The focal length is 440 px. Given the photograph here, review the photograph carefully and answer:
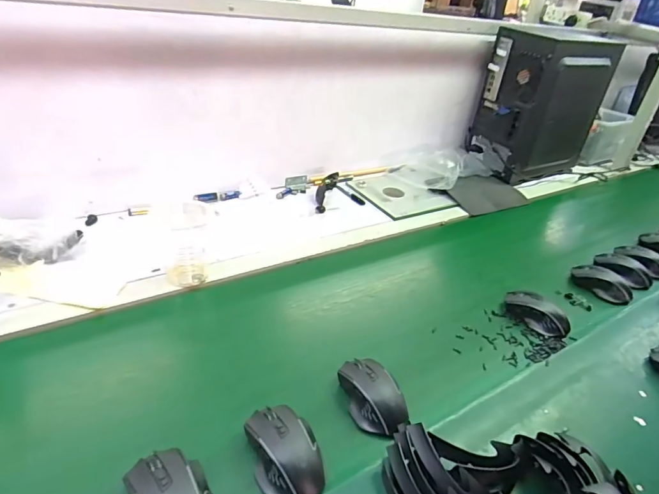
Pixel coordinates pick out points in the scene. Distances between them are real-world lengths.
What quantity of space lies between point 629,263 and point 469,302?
0.384m

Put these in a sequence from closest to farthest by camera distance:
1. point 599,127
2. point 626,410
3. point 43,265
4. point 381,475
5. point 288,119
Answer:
point 381,475
point 626,410
point 43,265
point 288,119
point 599,127

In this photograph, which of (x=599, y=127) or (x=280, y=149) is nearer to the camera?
(x=280, y=149)

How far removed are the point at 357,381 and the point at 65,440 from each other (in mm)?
482

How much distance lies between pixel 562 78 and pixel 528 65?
0.095m

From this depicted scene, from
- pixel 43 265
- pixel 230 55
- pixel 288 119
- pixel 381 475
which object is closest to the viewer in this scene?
pixel 381 475

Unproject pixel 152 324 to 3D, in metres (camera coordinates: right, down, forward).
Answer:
(-0.304, 0.134, 0.784)

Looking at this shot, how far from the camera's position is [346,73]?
105.0 cm

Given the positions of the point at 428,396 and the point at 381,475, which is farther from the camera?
the point at 428,396

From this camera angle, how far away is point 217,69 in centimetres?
87.1

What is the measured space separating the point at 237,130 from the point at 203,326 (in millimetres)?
421

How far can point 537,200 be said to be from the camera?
1.221 m

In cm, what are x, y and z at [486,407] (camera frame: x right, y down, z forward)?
(21.4, 21.9, 58.8)

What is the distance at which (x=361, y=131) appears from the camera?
3.896ft

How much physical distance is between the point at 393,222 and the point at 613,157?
102.8 cm

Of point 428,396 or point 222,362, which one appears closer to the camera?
point 428,396

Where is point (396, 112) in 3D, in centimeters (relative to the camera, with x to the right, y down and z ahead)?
(18.6, -37.1, 121.7)

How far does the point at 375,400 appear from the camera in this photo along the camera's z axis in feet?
1.805

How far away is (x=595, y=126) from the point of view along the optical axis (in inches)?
55.33

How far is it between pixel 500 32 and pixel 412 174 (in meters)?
0.439

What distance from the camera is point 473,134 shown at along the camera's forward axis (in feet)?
4.285

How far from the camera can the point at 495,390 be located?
621 millimetres

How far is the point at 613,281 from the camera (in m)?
0.836
